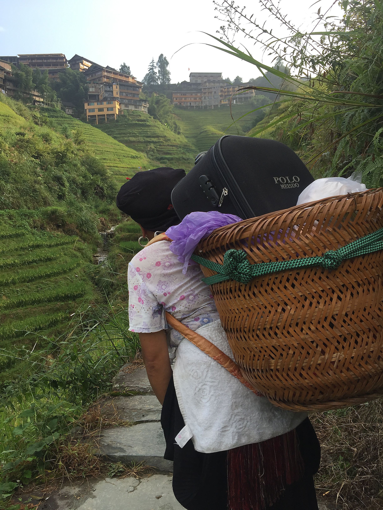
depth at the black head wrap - 164 centimeters
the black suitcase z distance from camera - 125 centimeters
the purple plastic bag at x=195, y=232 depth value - 113 centimeters
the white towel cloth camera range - 124 centimeters
